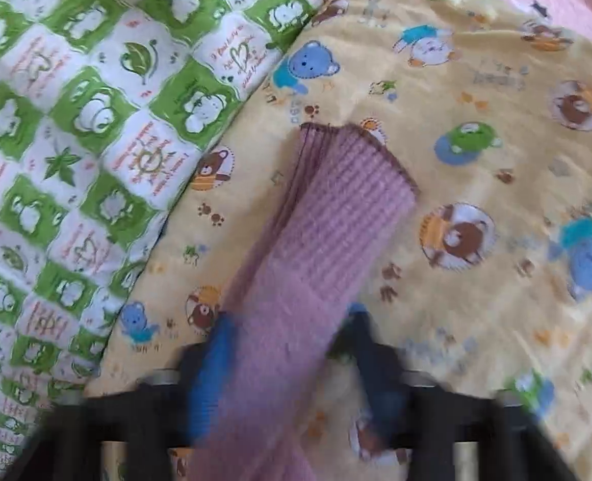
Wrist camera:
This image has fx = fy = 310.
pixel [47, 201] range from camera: 0.148 m
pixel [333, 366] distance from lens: 0.120 m
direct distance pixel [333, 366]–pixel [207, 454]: 0.063 m
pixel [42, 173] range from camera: 0.139 m
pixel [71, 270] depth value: 0.175 m
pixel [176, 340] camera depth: 0.170 m
